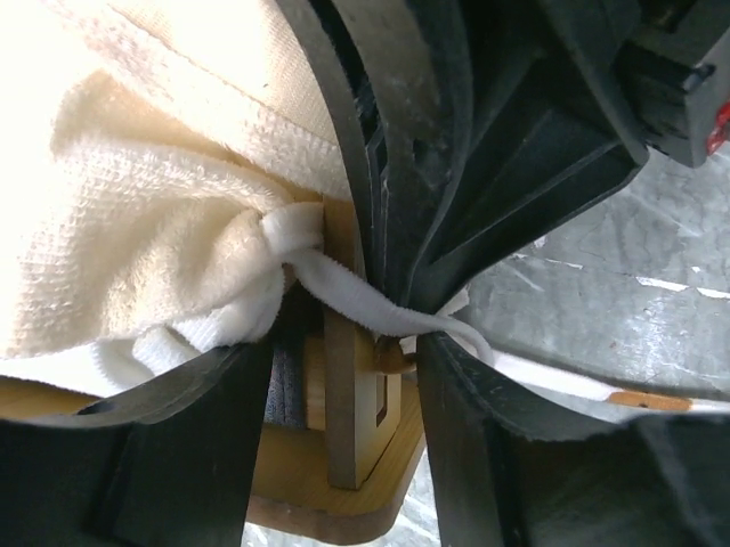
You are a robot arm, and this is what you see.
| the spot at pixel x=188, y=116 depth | 9.4 centimeters. |
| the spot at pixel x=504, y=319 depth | 20.6 centimeters. |
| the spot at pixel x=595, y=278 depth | 19.2 centimeters. |
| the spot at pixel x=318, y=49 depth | 7.4 centimeters. |
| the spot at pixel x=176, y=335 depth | 11.2 centimeters. |
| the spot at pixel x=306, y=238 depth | 11.2 centimeters. |
